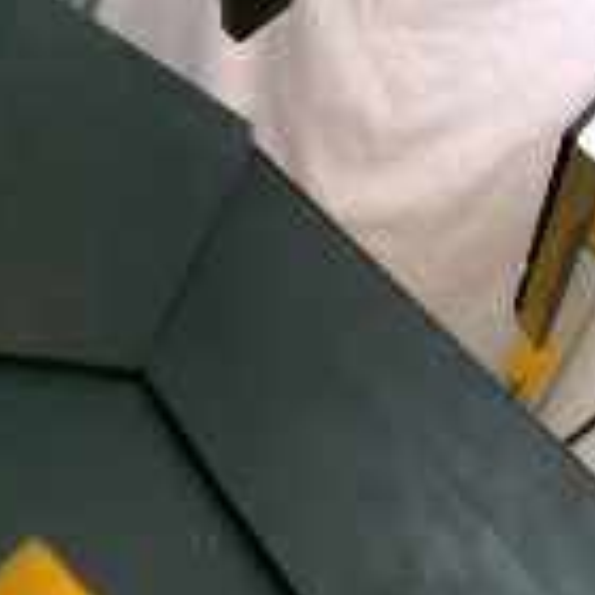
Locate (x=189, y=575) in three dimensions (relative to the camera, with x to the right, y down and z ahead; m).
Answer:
(-0.063, 0.123, 0.400)

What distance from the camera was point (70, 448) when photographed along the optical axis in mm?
423

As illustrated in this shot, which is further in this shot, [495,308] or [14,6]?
[495,308]

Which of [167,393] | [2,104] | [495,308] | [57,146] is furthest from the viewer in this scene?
[495,308]

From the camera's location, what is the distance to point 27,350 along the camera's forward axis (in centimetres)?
45.1

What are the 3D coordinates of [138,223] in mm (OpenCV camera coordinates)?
(-126, -45, 539)

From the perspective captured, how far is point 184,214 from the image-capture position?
58.5 centimetres

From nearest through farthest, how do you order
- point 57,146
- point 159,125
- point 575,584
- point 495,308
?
point 575,584 < point 57,146 < point 159,125 < point 495,308

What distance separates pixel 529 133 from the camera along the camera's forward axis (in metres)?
0.618

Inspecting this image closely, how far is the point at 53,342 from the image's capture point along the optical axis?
467mm

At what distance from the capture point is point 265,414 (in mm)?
502

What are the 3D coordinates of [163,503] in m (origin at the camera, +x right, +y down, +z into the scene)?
(-0.085, 0.099, 0.437)

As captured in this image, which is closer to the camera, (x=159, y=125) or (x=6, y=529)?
(x=6, y=529)

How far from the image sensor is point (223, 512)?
0.470 m

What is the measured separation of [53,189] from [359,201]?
319 millimetres

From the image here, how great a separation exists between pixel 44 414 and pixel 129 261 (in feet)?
0.415

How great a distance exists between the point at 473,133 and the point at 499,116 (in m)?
0.027

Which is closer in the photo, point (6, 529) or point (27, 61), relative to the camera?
point (6, 529)

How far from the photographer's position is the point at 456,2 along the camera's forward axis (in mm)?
682

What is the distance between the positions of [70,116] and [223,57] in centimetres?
35.0

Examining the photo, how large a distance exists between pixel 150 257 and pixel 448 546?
28.5 centimetres

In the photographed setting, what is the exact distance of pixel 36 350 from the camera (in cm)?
45.7

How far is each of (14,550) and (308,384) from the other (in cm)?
23.3
